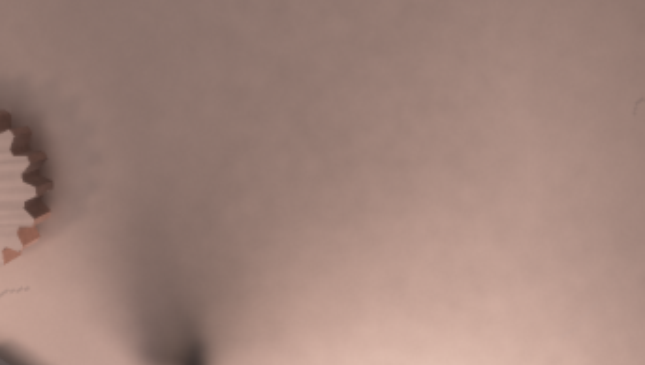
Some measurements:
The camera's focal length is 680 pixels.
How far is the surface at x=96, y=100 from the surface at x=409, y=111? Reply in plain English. Somewhere around 63 millimeters.
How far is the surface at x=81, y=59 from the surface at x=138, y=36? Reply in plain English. Somewhere around 13 millimeters.
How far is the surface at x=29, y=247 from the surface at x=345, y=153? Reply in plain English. Somewhere around 72 millimeters.
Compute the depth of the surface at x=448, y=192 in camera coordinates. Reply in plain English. The depth is 135 millimeters.
